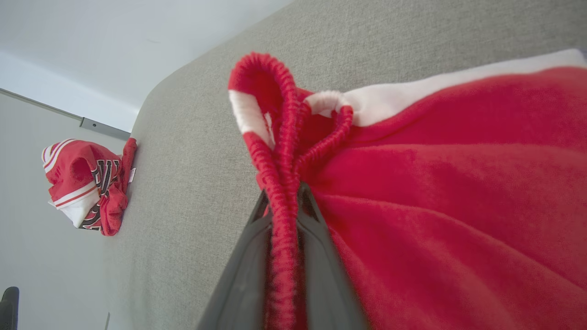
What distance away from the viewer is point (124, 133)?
102.9 cm

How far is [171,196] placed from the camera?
0.925ft

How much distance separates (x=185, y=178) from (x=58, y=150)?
263 mm

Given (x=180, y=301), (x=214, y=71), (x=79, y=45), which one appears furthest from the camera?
(x=79, y=45)

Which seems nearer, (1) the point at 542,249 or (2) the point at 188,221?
(1) the point at 542,249

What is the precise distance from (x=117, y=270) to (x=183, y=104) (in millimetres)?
298

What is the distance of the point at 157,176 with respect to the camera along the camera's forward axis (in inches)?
12.79

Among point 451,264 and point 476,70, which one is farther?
point 476,70

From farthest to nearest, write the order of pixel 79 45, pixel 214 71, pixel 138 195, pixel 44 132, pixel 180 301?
1. pixel 44 132
2. pixel 79 45
3. pixel 138 195
4. pixel 214 71
5. pixel 180 301

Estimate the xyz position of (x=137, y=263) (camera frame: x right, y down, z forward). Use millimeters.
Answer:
(-221, 116, 314)

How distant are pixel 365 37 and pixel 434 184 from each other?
131mm

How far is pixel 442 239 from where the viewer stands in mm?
96

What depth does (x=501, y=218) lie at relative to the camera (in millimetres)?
91

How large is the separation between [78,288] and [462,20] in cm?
135.3

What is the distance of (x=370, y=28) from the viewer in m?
0.171

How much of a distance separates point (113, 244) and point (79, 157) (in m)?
0.174

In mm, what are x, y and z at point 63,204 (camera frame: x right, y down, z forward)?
(-378, 37, 355)

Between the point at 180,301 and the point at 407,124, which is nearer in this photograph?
the point at 407,124

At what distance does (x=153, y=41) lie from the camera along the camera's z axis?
57.3cm

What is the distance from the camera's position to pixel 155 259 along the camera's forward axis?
27.9cm

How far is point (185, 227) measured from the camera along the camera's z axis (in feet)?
0.812

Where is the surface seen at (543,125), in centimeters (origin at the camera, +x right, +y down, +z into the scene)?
(10.5, -2.4, 8.9)

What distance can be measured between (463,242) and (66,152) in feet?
1.619
